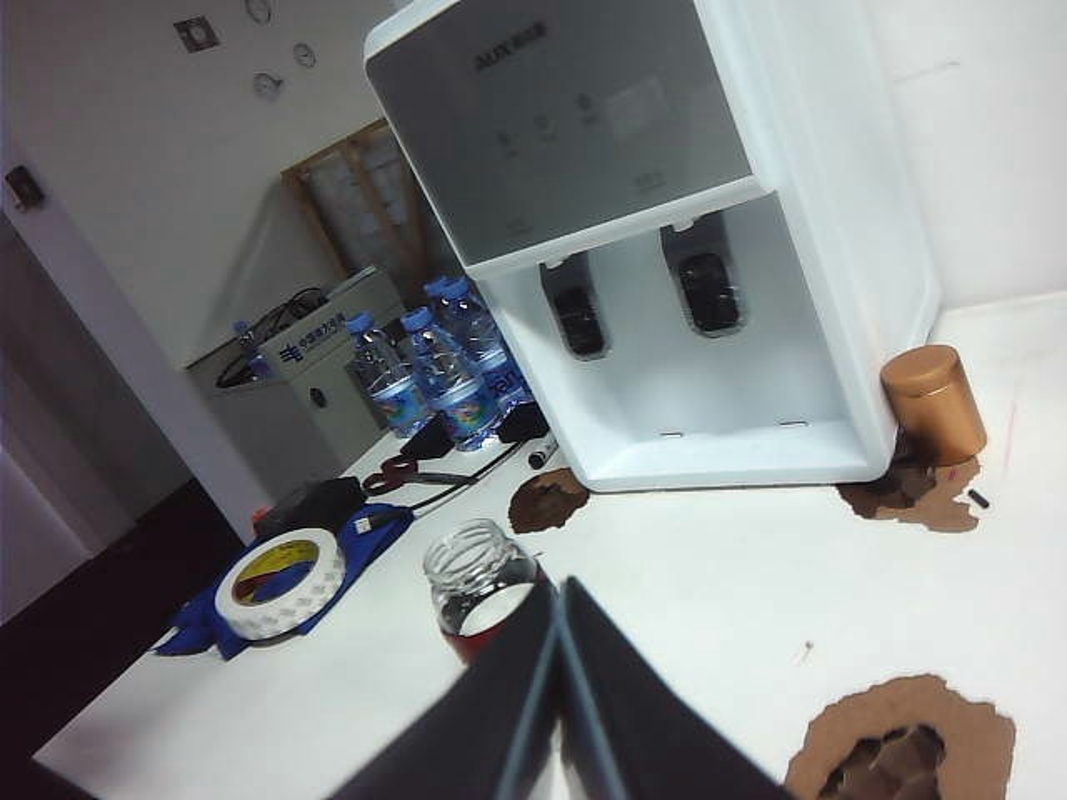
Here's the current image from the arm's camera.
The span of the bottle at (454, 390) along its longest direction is 15.7 centimeters.
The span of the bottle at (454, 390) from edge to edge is 5.8 centimeters.
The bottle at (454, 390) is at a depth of 80.9 centimeters.
